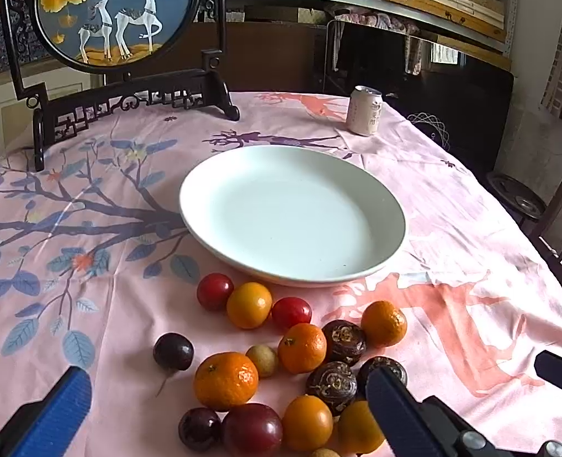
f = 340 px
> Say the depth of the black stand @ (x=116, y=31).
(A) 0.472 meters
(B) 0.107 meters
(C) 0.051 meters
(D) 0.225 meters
(A)
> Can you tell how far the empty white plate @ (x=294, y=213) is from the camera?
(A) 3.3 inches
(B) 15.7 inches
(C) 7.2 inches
(B)
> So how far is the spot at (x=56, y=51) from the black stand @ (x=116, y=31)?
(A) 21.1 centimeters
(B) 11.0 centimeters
(B)
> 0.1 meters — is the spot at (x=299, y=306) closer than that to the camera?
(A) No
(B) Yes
(A)
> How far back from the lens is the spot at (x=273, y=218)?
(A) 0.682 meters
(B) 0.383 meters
(B)
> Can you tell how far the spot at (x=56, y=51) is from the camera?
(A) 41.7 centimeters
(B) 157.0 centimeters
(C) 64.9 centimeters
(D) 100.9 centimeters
(A)
